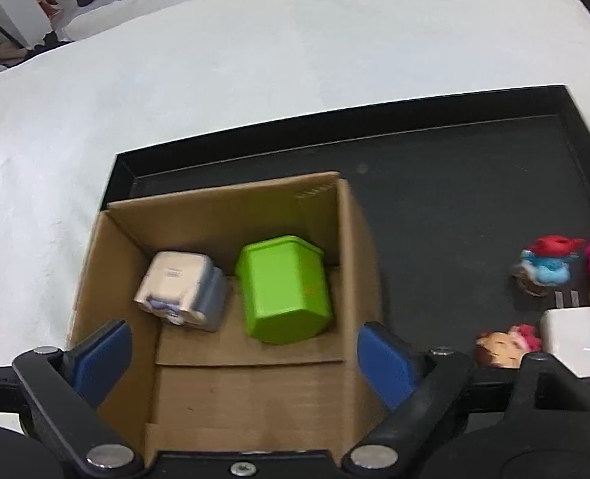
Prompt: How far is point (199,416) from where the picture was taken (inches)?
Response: Looks like 10.7 inches.

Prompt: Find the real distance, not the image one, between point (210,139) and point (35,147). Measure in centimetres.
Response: Approximately 28.1 centimetres.

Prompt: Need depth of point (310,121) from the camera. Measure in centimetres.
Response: I'd estimate 35.1 centimetres.

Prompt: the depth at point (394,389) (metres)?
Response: Approximately 0.105 metres.

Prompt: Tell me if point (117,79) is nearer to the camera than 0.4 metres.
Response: no

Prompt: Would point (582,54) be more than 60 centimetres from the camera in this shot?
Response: no

